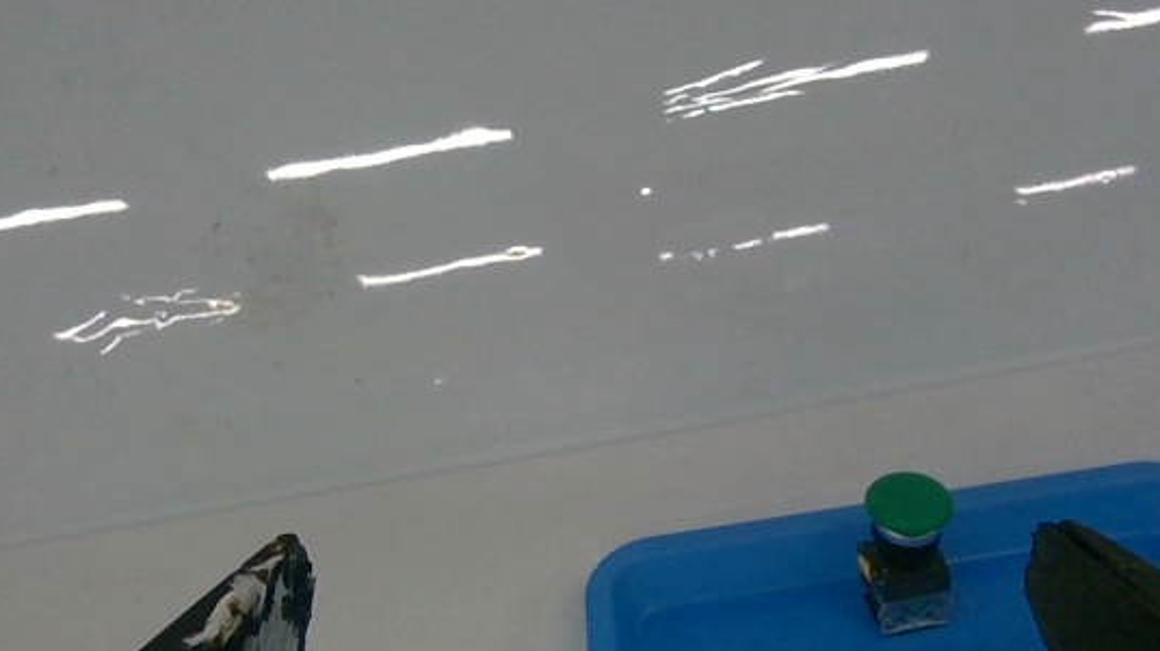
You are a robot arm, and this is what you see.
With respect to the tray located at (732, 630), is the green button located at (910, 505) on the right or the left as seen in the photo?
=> right
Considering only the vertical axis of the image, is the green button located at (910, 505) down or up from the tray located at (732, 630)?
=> up
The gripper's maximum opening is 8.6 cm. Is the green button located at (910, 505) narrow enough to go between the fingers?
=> Yep
